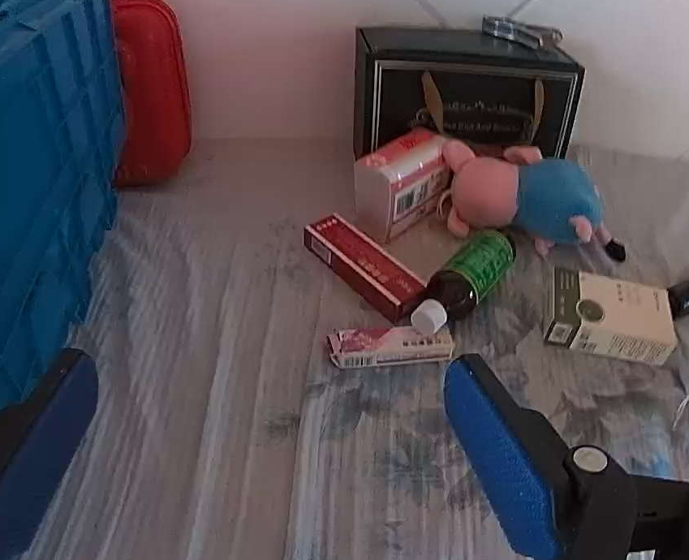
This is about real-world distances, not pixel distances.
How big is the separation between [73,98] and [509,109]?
0.436 metres

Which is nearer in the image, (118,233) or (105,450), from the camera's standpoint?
(105,450)

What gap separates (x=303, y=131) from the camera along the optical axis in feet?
2.209

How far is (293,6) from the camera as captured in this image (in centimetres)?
55.3

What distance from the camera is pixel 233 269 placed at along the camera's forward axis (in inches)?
19.45

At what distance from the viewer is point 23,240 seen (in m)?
0.275

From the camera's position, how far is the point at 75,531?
28.7 cm

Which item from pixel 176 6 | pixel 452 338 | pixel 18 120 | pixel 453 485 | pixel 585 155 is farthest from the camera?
pixel 585 155

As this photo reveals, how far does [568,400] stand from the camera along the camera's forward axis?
15.47 inches

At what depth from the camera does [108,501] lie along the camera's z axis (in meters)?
0.309

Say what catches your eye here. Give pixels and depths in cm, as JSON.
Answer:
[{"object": "small flat pink-white pack", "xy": [389, 345], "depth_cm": 42.6}, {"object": "pink carton", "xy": [402, 181], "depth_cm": 47.0}, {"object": "red case", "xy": [149, 94], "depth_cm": 49.4}, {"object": "black gift box", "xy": [466, 94], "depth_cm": 49.9}, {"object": "red box", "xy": [365, 267], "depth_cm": 47.1}]

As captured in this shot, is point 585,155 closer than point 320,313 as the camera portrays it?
No

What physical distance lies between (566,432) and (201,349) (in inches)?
12.45

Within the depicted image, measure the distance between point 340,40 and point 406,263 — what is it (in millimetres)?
302

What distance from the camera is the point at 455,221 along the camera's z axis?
0.515 m

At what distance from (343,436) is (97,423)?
7.63 inches

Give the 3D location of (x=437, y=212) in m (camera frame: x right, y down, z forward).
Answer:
(0.104, -0.073, 0.551)

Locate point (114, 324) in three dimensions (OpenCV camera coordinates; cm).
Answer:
(-21.1, 4.5, 43.0)
